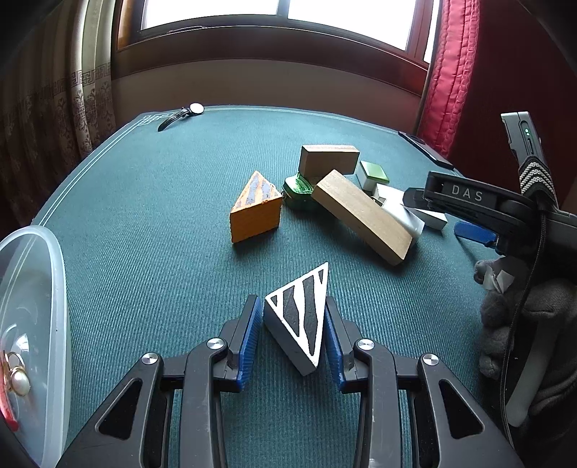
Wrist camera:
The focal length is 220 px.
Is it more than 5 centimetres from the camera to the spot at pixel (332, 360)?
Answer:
yes
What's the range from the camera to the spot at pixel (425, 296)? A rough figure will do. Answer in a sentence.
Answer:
The spot at pixel (425, 296) lies at roughly 15 centimetres from the camera.
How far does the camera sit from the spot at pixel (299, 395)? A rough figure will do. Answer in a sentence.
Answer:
In camera coordinates, the spot at pixel (299, 395) has a depth of 10 centimetres.
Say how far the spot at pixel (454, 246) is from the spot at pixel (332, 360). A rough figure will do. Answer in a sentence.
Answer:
The straight-line distance between the spot at pixel (454, 246) and the spot at pixel (332, 360) is 21 centimetres.
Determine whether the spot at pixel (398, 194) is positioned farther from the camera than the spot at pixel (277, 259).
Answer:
yes
